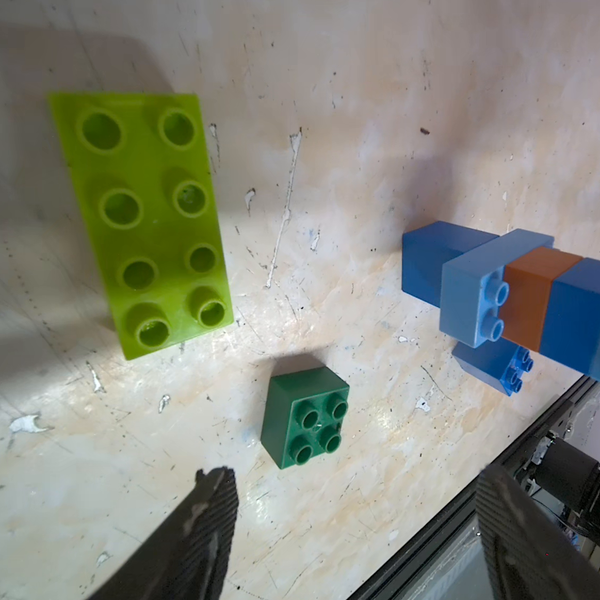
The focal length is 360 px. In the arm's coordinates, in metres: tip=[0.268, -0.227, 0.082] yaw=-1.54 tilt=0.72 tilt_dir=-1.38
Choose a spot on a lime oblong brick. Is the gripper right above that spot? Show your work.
Lime oblong brick: pixel (145, 218)
Where the gripper would land: (239, 369)
Offset right in the image ≈ -0.027 m
Offset up in the image ≈ 0.064 m
Image right, in the arm's axes = (cos(yaw), sin(yaw)) = (cos(-1.54), sin(-1.54)) = (0.031, -1.000)
Image up, in the arm's axes = (-sin(yaw), cos(yaw)) = (1.000, 0.031)
Move = offset right × image right + offset up × image up = -0.027 × (0.031, -1.000) + 0.064 × (1.000, 0.031) = (0.063, 0.029) m
New position = tip + move = (0.268, -0.227) + (0.063, 0.029) = (0.331, -0.198) m
Length of the move = √(0.063² + 0.029²) = 0.069 m
Lined up (within 0.02 m)? 0.069 ≥ 0.02, so no
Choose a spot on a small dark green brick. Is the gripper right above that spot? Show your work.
Small dark green brick: pixel (306, 418)
Where the gripper would land: (239, 369)
Offset right in the image ≈ 0.018 m
Offset up in the image ≈ -0.022 m
Image right, in the arm's axes = (cos(yaw), sin(yaw)) = (cos(-1.54), sin(-1.54)) = (0.031, -1.000)
Image up, in the arm's axes = (-sin(yaw), cos(yaw)) = (1.000, 0.031)
Move = offset right × image right + offset up × image up = 0.018 × (0.031, -1.000) + (-0.022) × (1.000, 0.031) = (-0.021, -0.019) m
New position = tip + move = (0.268, -0.227) + (-0.021, -0.019) = (0.247, -0.246) m
Length of the move = √((-0.021)² + (-0.019)²) = 0.028 m
Lined up (within 0.02 m)? 0.028 ≥ 0.02, so no
